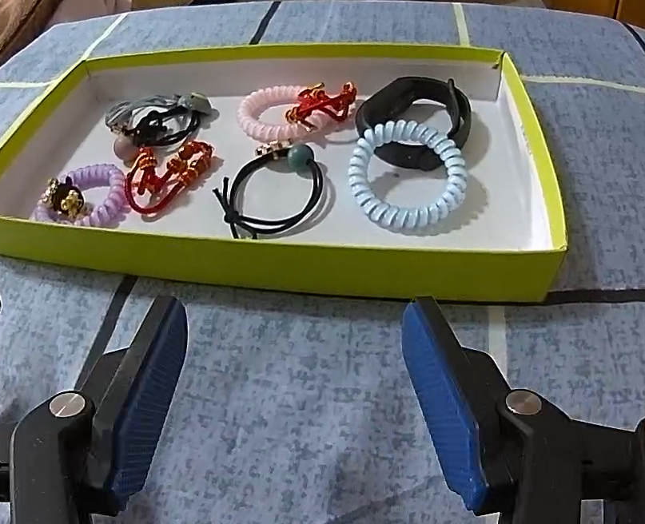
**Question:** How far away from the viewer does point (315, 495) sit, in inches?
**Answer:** 5.8 inches from the camera.

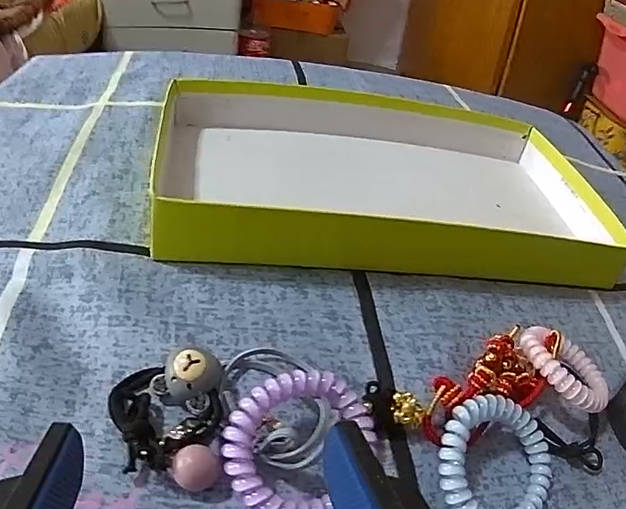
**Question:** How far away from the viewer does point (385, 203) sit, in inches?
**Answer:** 11.7 inches from the camera.

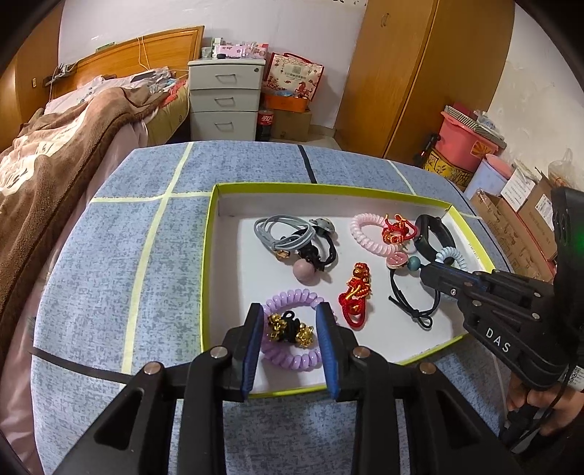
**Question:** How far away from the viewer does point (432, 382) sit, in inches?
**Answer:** 2.2 inches from the camera.

